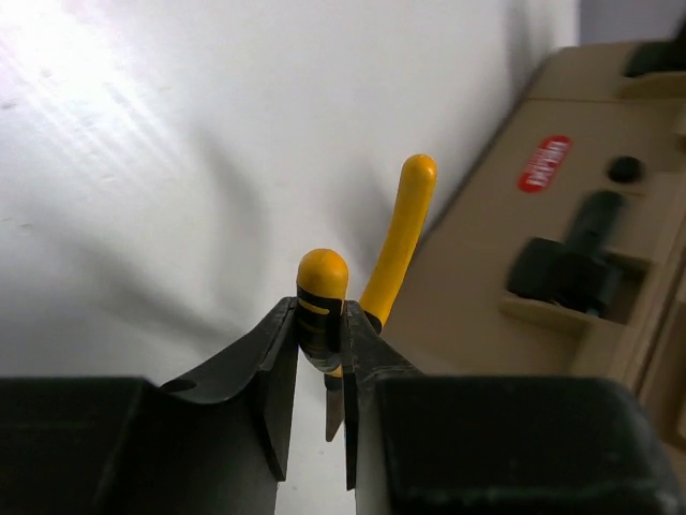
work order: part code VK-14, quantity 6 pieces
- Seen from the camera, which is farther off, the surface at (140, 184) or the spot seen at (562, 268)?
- My answer is the spot seen at (562, 268).
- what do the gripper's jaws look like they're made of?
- they look like they're made of black plastic.
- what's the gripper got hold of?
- a tool with yellow and black handles
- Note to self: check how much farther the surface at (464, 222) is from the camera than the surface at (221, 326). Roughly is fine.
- Close to 13 cm.
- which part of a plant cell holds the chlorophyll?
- the chloroplasts
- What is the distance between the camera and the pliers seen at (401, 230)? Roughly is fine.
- That's 18 cm.
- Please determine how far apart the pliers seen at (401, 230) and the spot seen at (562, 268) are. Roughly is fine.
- roughly 14 cm
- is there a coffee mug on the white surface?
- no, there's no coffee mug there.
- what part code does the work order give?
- the work order gives the part code VK-14.
